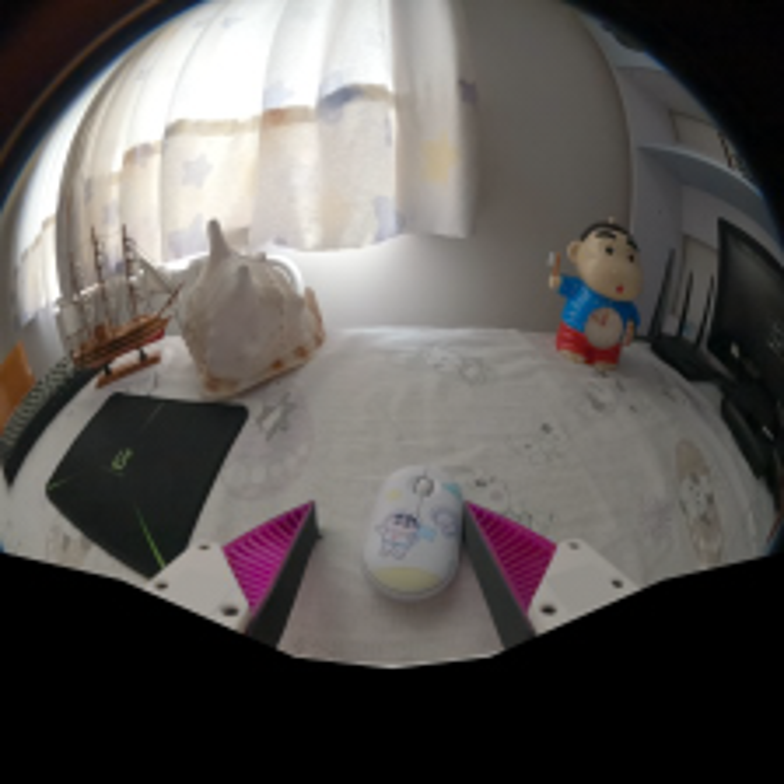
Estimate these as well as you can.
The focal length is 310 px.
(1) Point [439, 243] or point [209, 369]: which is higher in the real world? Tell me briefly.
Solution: Of point [439, 243] and point [209, 369], point [439, 243] is higher.
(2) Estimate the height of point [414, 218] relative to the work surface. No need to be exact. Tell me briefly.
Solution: Measured up from the work surface, point [414, 218] is at 15 centimetres.
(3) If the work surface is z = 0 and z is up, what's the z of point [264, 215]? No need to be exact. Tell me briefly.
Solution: Measured up from the work surface, point [264, 215] is at 17 centimetres.
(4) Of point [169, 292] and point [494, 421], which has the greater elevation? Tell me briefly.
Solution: The one that's higher is point [169, 292].
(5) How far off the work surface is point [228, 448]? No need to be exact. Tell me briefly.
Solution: Relative to the work surface, the height of point [228, 448] is 0 centimetres.
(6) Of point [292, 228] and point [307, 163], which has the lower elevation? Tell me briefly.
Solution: The one that's lower is point [292, 228].
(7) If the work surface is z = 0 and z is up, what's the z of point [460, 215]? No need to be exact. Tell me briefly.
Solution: Relative to the work surface, the height of point [460, 215] is 17 centimetres.
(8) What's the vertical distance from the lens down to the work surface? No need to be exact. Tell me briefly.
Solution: The lens's height over the work surface is 19 centimetres.
